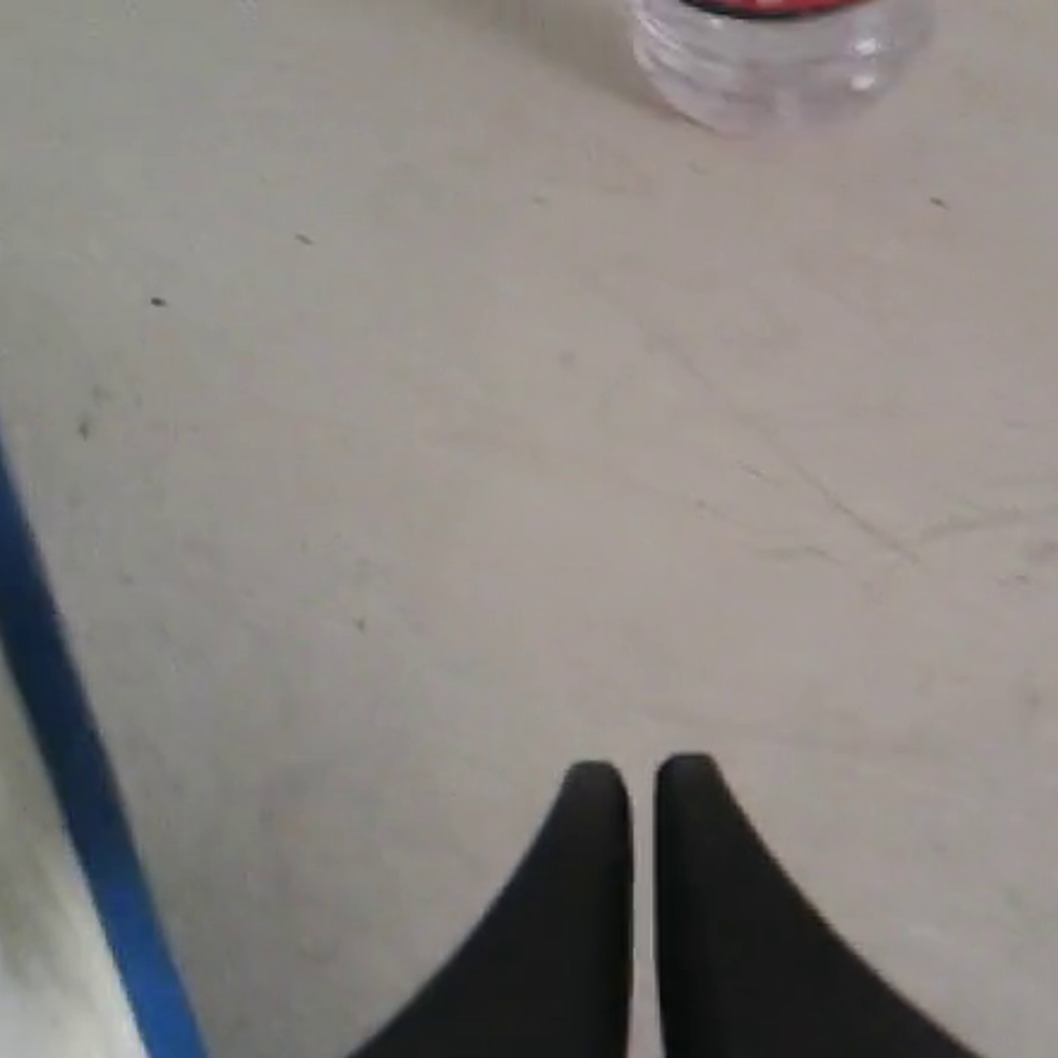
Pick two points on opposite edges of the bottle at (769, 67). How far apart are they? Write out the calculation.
True size ≈ 5.4 cm
Opposite edges: (644, 67), (903, 67)
Apparent size = 903 - 644 = 259 px
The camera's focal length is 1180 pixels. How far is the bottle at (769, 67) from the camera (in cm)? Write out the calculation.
Distance = focal length · true size / apparent size = 1180 · 5.4 / 259 = 24.6 cm
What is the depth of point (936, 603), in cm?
20.3
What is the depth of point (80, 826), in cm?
20.8
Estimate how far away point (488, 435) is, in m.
0.228
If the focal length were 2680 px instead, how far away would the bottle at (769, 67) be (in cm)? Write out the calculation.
Distance = focal length · true size / apparent size = 2680 · 5.4 / 259 = 55.9 cm
